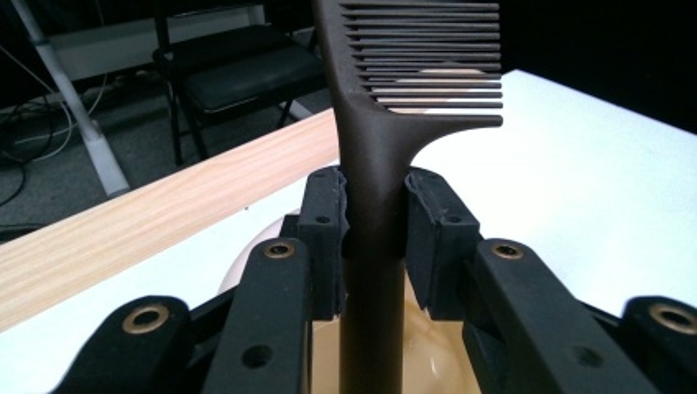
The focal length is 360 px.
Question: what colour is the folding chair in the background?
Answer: black

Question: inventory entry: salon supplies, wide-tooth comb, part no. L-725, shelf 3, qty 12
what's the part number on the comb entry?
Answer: the part number is L-725.

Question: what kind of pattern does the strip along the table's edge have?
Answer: light wood grain

Question: I'd like to know the distance between the spot at pixel (x=393, y=148) and the spot at (x=428, y=352). Report lengths in centimetres.
Answer: 12.1

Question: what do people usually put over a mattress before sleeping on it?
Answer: a bed sheet

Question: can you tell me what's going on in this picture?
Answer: a black two-fingered gripper is holding a dark comb upright over a white table, with a chair and some cables on the floor behind.

